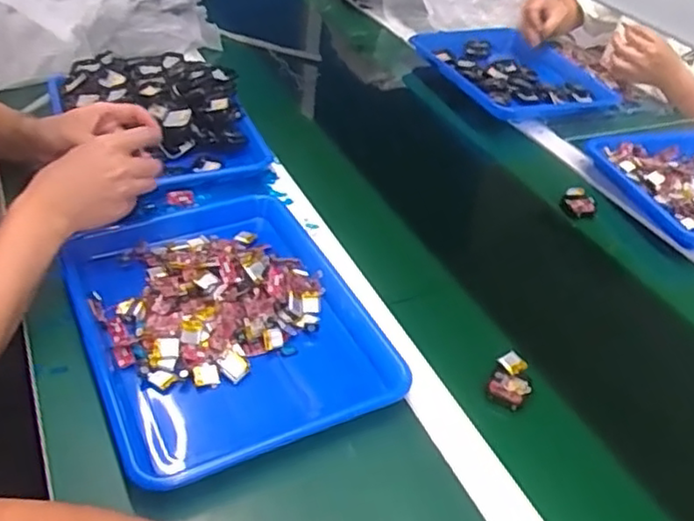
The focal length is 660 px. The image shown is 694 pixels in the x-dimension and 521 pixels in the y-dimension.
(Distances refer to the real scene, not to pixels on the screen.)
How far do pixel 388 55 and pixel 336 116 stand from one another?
264 mm

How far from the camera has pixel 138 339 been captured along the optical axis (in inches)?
23.68

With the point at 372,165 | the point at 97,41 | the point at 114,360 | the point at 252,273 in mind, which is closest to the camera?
the point at 114,360

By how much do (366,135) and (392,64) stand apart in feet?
0.908

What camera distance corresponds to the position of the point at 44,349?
23.46 inches

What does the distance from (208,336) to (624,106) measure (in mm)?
803

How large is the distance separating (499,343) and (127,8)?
2.547ft

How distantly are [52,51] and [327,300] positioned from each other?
59.4 cm

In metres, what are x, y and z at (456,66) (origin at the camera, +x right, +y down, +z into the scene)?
(0.184, -0.325, 1.111)

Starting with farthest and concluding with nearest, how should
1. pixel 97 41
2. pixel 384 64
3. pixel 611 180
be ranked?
pixel 384 64, pixel 97 41, pixel 611 180

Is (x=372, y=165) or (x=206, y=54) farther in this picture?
(x=372, y=165)

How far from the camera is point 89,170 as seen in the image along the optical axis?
62.5 cm

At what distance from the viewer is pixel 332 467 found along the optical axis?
0.547 metres

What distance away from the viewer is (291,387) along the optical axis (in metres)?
0.587

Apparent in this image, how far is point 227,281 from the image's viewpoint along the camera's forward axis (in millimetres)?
636

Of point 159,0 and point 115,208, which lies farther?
point 159,0

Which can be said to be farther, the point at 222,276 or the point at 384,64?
the point at 384,64

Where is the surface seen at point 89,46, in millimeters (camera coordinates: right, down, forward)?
(-383, -319, 988)

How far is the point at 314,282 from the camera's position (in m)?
0.674

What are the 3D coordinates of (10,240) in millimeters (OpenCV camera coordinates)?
(-302, -18, 597)

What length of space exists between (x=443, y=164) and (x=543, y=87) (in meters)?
0.615

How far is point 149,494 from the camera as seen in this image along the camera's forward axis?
1.640ft

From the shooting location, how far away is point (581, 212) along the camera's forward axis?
33.44 inches
